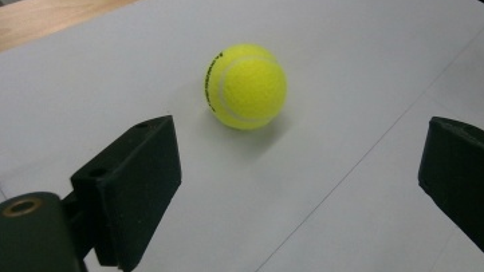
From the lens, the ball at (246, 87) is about 20.7 cm away.
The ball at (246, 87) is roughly 6.2 cm across.
